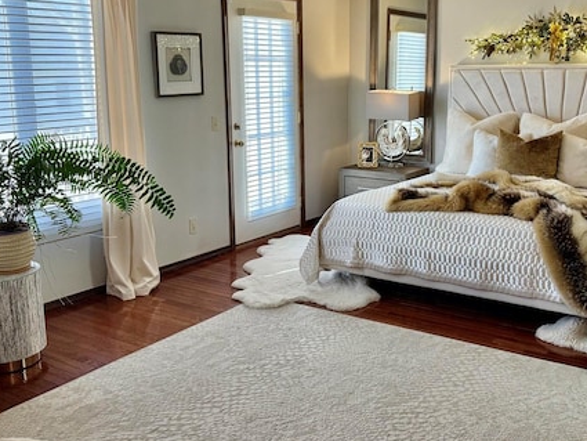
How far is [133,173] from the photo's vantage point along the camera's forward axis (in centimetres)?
372

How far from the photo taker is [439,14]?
588 centimetres

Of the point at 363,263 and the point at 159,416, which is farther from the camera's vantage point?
the point at 363,263

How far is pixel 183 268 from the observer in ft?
16.9

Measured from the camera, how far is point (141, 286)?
459cm

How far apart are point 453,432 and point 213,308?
1.96 m

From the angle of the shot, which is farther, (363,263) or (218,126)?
(218,126)

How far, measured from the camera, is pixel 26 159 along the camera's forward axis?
3.42m

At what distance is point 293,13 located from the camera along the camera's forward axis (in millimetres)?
5821

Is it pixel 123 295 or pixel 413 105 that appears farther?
pixel 413 105

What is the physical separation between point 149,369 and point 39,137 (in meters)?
1.36

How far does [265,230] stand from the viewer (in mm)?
5975

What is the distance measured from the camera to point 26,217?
360 centimetres

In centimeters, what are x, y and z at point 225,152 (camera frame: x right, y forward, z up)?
(-54, 540, 55)

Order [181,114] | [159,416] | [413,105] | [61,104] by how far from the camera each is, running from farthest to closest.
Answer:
1. [413,105]
2. [181,114]
3. [61,104]
4. [159,416]

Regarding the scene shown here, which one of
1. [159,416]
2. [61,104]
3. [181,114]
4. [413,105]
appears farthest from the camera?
[413,105]

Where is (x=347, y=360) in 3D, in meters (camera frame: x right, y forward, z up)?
(0.28, 3.45, -0.72)

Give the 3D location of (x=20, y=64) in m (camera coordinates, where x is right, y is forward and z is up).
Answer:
(-1.59, 3.96, 0.92)

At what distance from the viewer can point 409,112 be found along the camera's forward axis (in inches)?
229

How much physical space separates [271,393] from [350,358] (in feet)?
1.72

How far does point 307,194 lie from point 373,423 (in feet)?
12.2

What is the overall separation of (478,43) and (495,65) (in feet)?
0.82

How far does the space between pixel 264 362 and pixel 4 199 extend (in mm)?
1611
